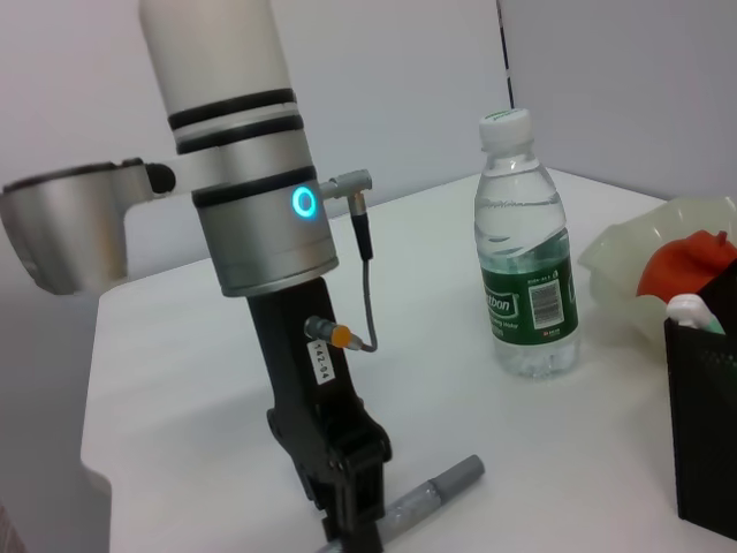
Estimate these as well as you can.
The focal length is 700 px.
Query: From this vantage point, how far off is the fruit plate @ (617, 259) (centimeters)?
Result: 53.3 cm
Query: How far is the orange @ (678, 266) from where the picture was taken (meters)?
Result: 0.479 m
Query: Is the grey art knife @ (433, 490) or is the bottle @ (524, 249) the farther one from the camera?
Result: the bottle
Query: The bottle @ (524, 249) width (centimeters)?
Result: 5.9 cm
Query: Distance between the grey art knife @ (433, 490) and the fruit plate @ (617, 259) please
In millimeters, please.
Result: 251 mm
